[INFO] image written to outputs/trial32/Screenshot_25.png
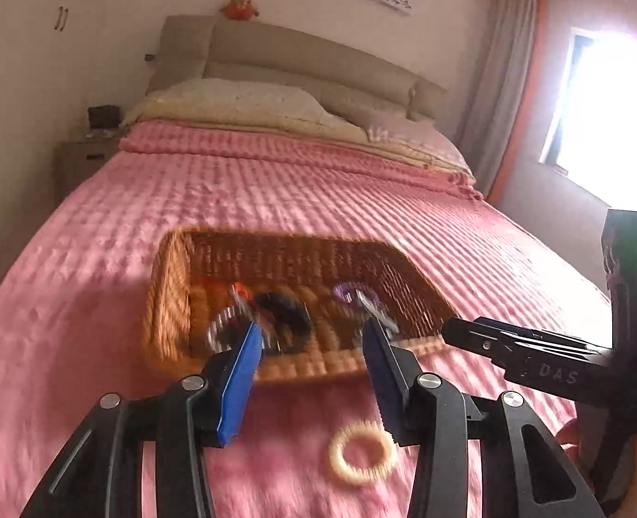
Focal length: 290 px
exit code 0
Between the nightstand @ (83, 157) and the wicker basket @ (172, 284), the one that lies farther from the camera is the nightstand.
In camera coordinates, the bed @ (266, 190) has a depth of 60.9 centimetres.
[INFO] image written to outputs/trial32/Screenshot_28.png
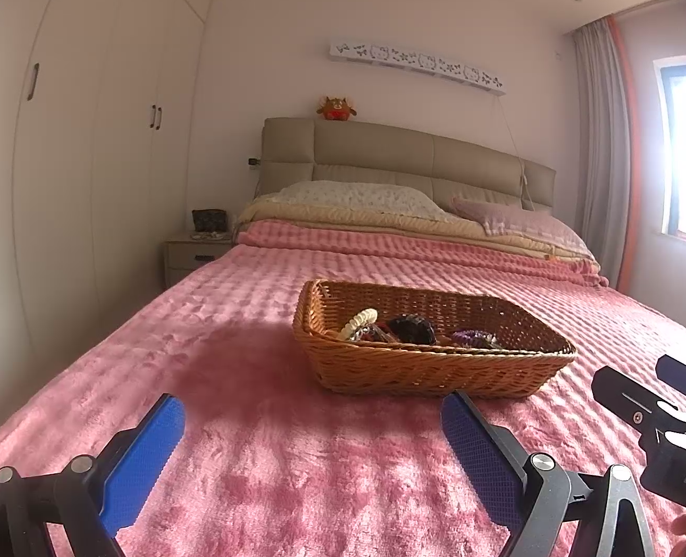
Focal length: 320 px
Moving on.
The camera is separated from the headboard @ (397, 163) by 172.6 centimetres.
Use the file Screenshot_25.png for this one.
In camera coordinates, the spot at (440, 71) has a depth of 173.6 centimetres.
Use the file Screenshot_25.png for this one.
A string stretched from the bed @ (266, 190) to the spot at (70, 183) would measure 136.6 centimetres.
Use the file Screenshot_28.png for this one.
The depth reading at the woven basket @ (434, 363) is 24.3 centimetres.
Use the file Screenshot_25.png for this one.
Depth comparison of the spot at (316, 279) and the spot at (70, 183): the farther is the spot at (70, 183).
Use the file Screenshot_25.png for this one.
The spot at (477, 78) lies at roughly 178.6 centimetres from the camera.
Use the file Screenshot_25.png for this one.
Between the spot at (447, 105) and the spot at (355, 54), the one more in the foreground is the spot at (355, 54).
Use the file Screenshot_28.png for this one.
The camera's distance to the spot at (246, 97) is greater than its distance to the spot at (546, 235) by 41.3 centimetres.
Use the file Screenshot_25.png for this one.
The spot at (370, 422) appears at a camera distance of 21.5 centimetres.
